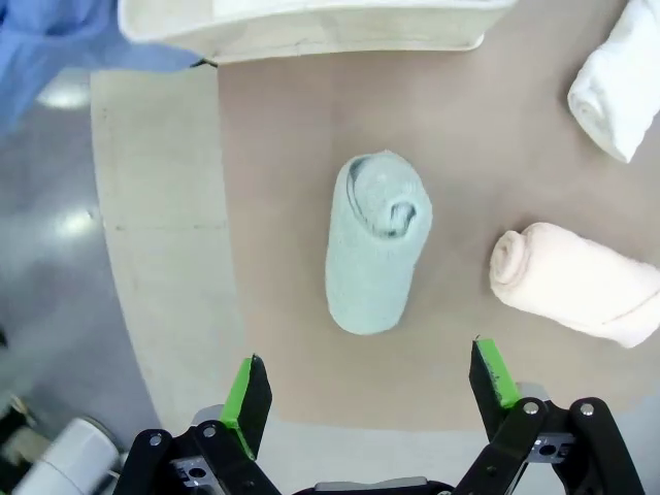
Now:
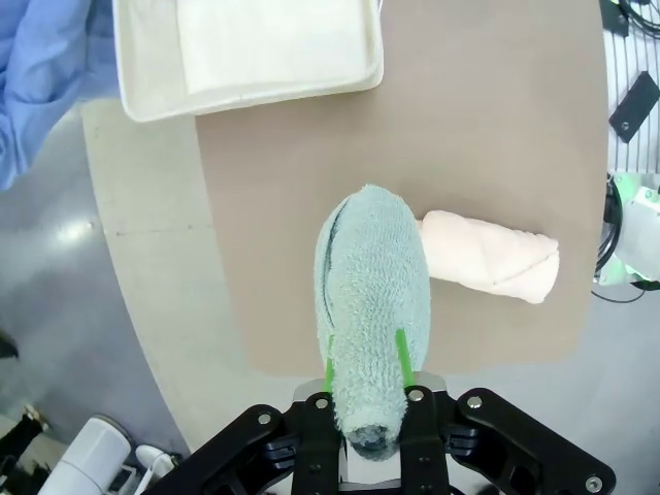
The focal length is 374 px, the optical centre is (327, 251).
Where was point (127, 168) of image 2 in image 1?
[133, 157]
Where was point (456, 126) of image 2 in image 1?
[566, 114]
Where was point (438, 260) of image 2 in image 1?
[543, 287]
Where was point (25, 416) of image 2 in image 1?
[11, 407]
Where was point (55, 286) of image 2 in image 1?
[49, 278]
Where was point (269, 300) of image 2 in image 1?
[296, 328]
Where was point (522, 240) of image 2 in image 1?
[633, 269]
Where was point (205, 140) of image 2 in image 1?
[228, 102]
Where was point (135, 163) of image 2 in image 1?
[143, 152]
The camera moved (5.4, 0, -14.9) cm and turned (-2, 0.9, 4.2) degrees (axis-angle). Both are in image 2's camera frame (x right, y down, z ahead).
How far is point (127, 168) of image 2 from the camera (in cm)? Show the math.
Same point in image 1: (133, 157)
Lens distortion: too large to triangulate
Depth ≈ 146.6 cm
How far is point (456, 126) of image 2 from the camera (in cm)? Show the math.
Same point in image 1: (566, 114)
Lens distortion: too large to triangulate
Depth ≈ 44.9 cm
